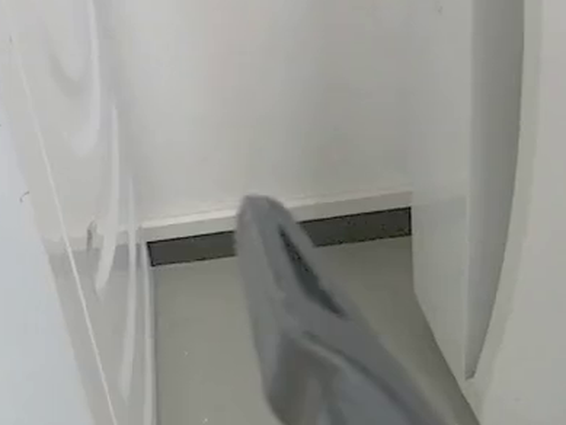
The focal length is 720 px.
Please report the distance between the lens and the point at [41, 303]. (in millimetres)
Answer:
361 millimetres
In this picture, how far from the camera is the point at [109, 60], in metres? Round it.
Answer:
0.81 metres
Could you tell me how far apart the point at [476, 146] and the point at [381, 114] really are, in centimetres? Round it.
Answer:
31 centimetres
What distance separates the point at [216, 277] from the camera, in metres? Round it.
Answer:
0.97 metres
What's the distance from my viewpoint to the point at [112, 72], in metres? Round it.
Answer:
0.82 metres
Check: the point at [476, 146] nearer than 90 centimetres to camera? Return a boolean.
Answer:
true
